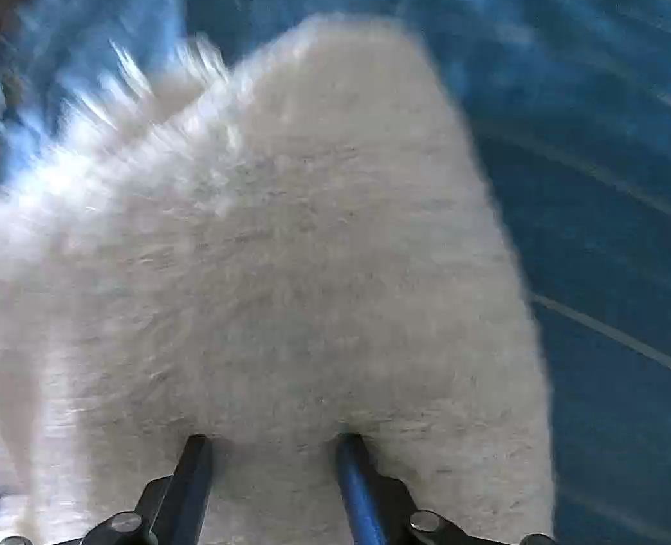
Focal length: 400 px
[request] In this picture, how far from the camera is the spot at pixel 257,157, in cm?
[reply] ~13.8 centimetres
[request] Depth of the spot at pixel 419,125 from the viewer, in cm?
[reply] ~13.8 centimetres
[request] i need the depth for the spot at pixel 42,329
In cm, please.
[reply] ~13.1 centimetres
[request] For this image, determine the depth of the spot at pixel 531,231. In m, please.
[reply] ~0.122 metres
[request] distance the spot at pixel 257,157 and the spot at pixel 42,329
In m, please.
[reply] ~0.113 metres
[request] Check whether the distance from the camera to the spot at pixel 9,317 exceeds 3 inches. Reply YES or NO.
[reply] YES
